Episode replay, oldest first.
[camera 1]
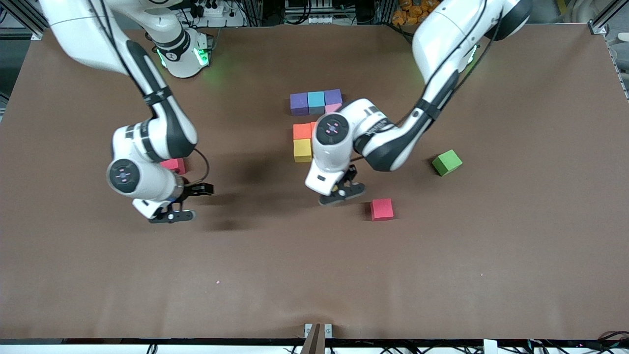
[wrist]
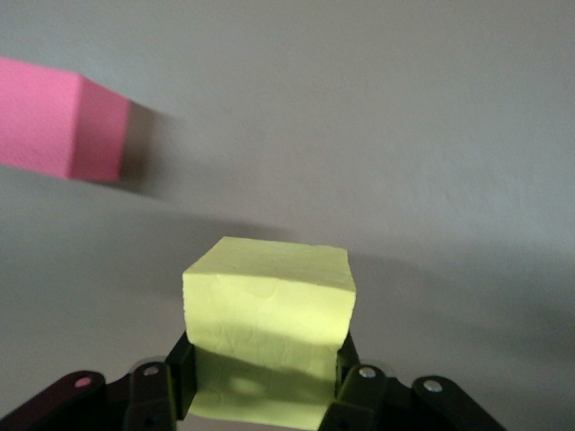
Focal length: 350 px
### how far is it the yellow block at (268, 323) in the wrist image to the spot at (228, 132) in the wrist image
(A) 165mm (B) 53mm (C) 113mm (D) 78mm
A

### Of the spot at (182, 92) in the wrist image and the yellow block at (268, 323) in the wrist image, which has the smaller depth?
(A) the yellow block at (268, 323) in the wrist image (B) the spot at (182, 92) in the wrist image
A

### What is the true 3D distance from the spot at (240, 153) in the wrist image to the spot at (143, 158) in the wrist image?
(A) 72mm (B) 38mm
A

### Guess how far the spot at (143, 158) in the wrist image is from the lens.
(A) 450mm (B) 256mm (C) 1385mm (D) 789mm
B

